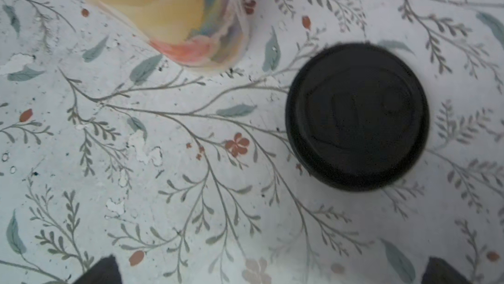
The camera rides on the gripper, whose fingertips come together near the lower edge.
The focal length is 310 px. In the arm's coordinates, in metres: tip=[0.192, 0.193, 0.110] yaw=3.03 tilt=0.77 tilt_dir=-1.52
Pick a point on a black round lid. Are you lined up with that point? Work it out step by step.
Black round lid: at (357, 120)
Spot straight below the gripper: (299, 240)
Error right in the picture ~ 0.037 m
Error up in the picture ~ 0.065 m
Picture right, in the arm's axes = (cos(yaw), sin(yaw)) = (cos(3.03), sin(3.03)) = (-0.994, 0.111)
Picture up, in the arm's axes = (-sin(yaw), cos(yaw)) = (-0.111, -0.994)
Move = error right * picture right + error up * picture up = 0.037 * (-0.994, 0.111) + 0.065 * (-0.111, -0.994) = (-0.044, -0.061) m
New position = tip + move = (0.192, 0.193) + (-0.044, -0.061) = (0.148, 0.132) m
Length of the move = sqrt((-0.044)**2 + (-0.061)**2) = 0.075 m
Lined up (within 0.02 m)? 0.075 >= 0.02, so no
